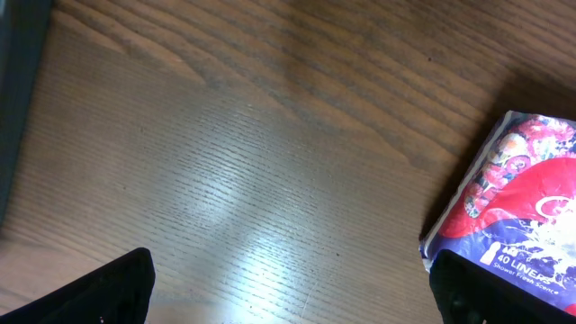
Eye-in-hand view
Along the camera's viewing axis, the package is 0.173 meters out.
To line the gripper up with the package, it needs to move 0.130 meters right.
